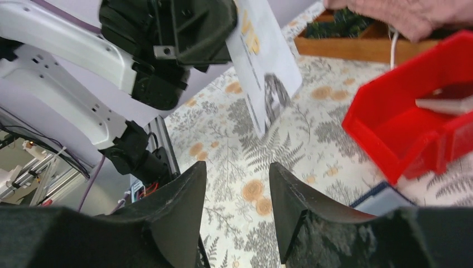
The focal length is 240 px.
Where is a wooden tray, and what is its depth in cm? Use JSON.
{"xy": [368, 47], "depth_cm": 44.2}
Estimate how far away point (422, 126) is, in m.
0.327
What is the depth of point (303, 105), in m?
0.482
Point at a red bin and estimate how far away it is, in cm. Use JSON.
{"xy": [390, 135], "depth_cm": 34.3}
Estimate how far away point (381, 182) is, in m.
0.303
